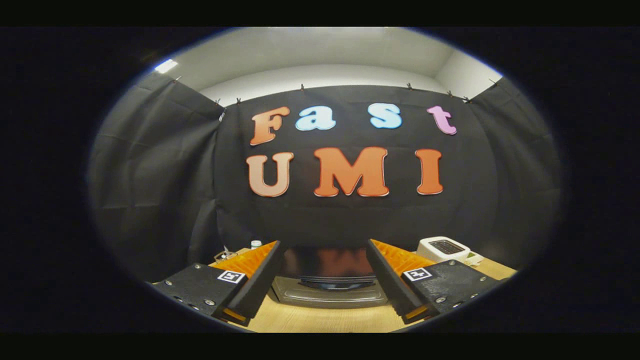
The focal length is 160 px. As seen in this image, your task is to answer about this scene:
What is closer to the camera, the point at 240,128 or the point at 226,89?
the point at 240,128

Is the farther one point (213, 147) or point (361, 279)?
point (213, 147)

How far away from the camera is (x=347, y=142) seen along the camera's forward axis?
0.74 m

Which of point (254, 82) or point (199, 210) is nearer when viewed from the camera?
point (199, 210)

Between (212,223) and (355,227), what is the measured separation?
34.26 inches

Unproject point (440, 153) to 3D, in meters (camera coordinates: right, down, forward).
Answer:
(0.583, -0.192, 0.656)

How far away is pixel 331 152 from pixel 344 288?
635mm

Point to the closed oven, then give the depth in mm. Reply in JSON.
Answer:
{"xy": [327, 284], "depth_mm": 290}

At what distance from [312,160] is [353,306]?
68.7cm

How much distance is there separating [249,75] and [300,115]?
4.443 ft

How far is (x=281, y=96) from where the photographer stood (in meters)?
0.82

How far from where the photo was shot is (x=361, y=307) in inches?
11.41

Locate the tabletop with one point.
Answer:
[320,320]

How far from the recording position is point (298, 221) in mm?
769

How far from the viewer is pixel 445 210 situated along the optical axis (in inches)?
25.35

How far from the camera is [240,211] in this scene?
2.791 ft

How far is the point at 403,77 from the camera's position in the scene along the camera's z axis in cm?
113.1

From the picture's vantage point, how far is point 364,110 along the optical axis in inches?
28.78

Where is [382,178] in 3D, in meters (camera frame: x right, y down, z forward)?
(0.262, -0.041, 0.704)
